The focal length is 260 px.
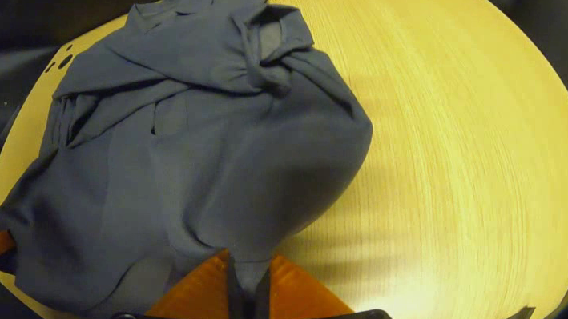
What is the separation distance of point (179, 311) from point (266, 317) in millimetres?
33

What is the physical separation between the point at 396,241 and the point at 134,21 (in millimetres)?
609

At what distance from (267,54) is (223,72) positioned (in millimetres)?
53

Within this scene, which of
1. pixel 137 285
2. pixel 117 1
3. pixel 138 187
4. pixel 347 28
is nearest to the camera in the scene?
pixel 137 285

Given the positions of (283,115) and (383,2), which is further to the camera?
(383,2)

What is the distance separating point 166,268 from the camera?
0.183 metres

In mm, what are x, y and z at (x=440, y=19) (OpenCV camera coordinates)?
(244, -222, 273)

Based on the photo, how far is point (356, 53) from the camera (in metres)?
0.268

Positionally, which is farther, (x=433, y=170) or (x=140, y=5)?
(x=140, y=5)

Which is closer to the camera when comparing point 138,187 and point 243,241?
point 243,241

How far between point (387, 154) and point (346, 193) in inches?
2.04

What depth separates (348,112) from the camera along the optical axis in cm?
22.0

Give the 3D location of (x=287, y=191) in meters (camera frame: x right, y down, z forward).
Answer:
(0.003, 0.028, 0.195)

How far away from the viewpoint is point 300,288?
10.5cm

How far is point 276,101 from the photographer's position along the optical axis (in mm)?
240

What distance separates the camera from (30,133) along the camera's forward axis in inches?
13.32

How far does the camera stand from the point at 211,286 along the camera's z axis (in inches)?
4.00

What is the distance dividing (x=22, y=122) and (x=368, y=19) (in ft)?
2.524

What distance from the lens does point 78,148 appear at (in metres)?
0.272

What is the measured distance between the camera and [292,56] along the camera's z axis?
252mm

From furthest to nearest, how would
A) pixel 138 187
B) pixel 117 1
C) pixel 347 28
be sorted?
pixel 117 1 > pixel 347 28 > pixel 138 187

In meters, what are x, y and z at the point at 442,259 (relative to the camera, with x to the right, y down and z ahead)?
(0.127, 0.089, 0.159)

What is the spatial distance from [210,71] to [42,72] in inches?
31.17
